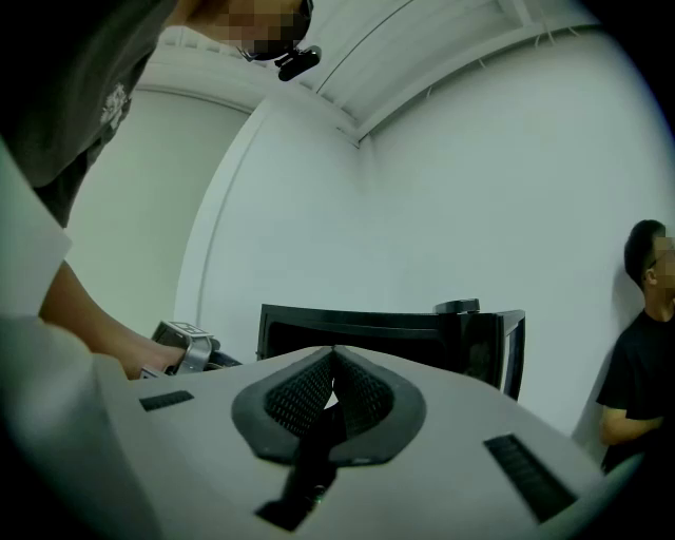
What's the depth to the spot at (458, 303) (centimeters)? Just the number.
14.8
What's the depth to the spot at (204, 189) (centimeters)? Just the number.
81.0
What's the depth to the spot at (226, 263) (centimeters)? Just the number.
62.5
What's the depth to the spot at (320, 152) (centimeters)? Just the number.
109.4
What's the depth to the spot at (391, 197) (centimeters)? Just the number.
106.2
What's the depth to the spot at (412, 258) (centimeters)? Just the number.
89.2
